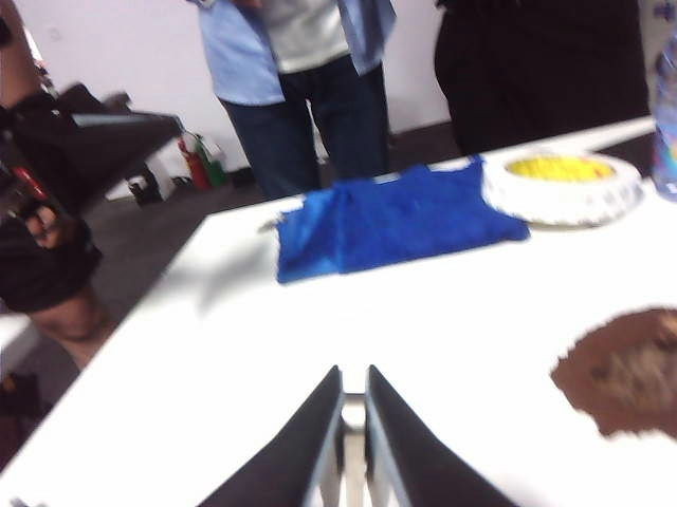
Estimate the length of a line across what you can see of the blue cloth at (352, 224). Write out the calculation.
Actual size ≈ 20.2 cm
Edges: (279, 238), (483, 200)
Size in the image = √((483 - 279)² + (238 - 200)²) = 208 px
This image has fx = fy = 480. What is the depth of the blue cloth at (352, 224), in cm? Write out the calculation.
Distance = focal length · actual size / size in the image = 480 · 20.2 / 208 = 46.6 cm
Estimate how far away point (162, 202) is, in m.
3.474
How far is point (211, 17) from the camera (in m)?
0.917
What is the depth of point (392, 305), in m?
0.336
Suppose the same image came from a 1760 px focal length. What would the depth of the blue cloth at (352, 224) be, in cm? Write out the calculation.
Distance = focal length · actual size / size in the image = 1760 · 20.2 / 208 = 170.9 cm
